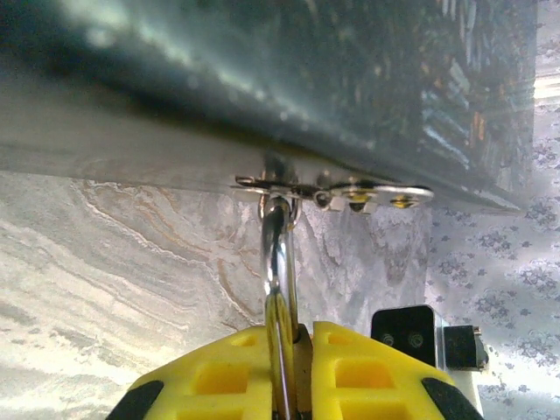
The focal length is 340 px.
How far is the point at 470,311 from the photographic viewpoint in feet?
1.965

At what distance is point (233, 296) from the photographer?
0.546 ft

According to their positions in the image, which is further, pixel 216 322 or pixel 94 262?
pixel 216 322

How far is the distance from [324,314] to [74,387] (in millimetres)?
174

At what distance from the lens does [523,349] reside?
1.781 ft

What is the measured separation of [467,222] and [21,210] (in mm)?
699

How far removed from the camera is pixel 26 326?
9.4cm

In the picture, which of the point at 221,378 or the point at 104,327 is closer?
the point at 221,378

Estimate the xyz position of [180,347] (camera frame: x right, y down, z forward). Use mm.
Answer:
(-43, 56, 140)

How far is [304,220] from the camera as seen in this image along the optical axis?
22.1 cm

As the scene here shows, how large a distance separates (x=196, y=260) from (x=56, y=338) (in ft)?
0.187

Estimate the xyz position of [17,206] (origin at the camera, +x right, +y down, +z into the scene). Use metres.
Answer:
(-0.072, -0.001, 0.091)

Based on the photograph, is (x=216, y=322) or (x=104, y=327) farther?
(x=216, y=322)

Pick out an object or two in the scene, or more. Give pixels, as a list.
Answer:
- metal clasp (332,191)
- padlock (280,262)

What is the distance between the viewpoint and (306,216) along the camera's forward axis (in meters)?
0.224

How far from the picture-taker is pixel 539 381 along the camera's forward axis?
521mm

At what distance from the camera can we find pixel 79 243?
105 mm

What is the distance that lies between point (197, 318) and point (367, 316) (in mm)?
226
